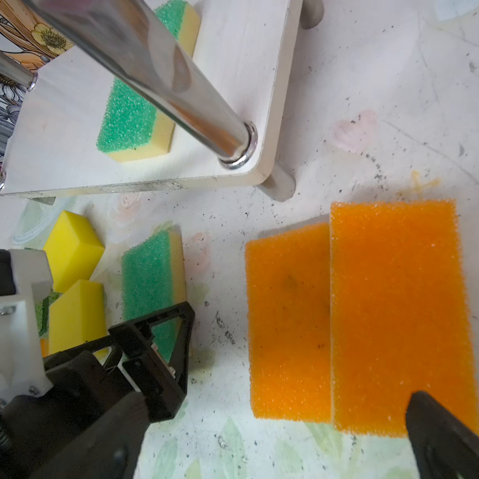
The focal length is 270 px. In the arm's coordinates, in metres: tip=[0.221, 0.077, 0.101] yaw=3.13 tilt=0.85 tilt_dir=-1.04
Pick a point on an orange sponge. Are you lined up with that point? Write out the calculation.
Orange sponge: at (402, 348)
Spot straight below the gripper: (328, 377)
Error right in the image ~ 0.037 m
Error up in the image ~ 0.014 m
Image right, in the arm's axes = (cos(yaw), sin(yaw)) = (cos(3.13), sin(3.13)) = (-1.000, 0.012)
Image up, in the arm's axes = (-sin(yaw), cos(yaw)) = (-0.012, -1.000)
Move = error right * image right + error up * image up = 0.037 * (-1.000, 0.012) + 0.014 * (-0.012, -1.000) = (-0.037, -0.014) m
Goal = tip + move = (0.221, 0.077) + (-0.037, -0.014) = (0.184, 0.063) m
Distance to move = sqrt((-0.037)**2 + (-0.014)**2) = 0.040 m
Lined up (within 0.02 m)? 0.040 >= 0.02, so no
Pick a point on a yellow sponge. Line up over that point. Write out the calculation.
Yellow sponge: at (74, 248)
Spot straight below the gripper: (328, 377)
Error right in the image ~ -0.315 m
Error up in the image ~ 0.108 m
Image right, in the arm's axes = (cos(yaw), sin(yaw)) = (cos(3.13), sin(3.13)) = (-1.000, 0.012)
Image up, in the arm's axes = (-sin(yaw), cos(yaw)) = (-0.012, -1.000)
Move = error right * image right + error up * image up = -0.315 * (-1.000, 0.012) + 0.108 * (-0.012, -1.000) = (0.314, -0.112) m
Goal = tip + move = (0.221, 0.077) + (0.314, -0.112) = (0.535, -0.035) m
Distance to move = sqrt(0.314**2 + (-0.112)**2) = 0.333 m
Lined up to begin with (within 0.02 m)? 0.333 >= 0.02, so no
